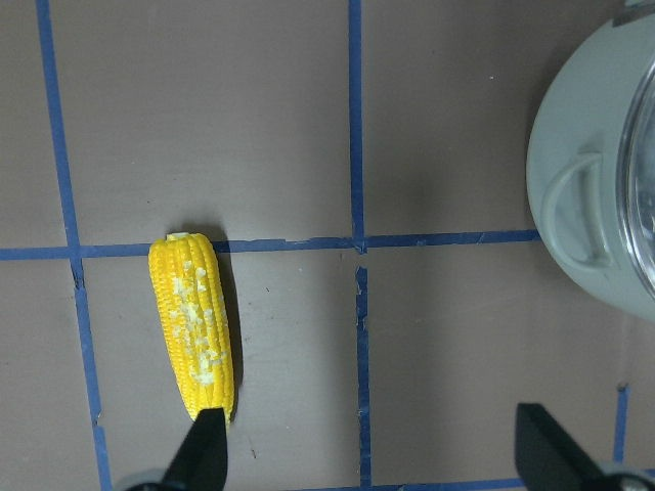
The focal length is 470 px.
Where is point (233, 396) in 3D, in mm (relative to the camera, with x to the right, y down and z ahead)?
(-82, 127, 403)

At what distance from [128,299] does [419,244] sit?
25.3 cm

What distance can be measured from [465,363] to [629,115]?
24.7cm

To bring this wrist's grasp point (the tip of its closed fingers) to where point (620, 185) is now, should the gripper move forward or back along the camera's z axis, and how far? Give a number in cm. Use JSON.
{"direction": "forward", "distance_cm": 10.6}

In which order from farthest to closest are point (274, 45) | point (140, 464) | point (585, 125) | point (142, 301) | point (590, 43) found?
point (140, 464) → point (142, 301) → point (274, 45) → point (590, 43) → point (585, 125)

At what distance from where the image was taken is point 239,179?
1.283 feet

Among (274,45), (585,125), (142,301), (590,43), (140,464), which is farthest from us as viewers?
(140,464)

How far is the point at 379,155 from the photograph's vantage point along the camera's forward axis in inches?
15.37

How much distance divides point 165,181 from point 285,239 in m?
0.109

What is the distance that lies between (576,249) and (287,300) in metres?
0.227

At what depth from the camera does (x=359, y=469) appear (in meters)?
0.443

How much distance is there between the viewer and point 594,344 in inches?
16.78

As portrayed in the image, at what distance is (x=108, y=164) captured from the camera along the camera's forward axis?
15.20 inches

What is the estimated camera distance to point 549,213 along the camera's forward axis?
0.280 m

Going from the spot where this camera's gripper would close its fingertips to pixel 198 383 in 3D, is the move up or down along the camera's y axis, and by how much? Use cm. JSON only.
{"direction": "down", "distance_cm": 5.0}

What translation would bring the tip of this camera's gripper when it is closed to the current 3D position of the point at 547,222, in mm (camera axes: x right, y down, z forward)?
(116, -72, 121)

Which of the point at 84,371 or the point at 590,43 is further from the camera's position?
the point at 84,371

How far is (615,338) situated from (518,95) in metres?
0.233

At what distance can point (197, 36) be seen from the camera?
1.213ft

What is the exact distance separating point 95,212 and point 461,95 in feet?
1.031

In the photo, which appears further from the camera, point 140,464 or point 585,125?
point 140,464

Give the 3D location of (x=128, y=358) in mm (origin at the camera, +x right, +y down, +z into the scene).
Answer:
(-177, 98, 417)

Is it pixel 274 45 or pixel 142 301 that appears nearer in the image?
pixel 274 45

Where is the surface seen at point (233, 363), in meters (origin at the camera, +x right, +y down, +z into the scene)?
(-0.085, 0.103, 0.421)

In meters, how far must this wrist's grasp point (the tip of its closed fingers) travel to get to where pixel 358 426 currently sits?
0.295

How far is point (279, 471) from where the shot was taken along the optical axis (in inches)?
17.36

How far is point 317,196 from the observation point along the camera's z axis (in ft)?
1.297
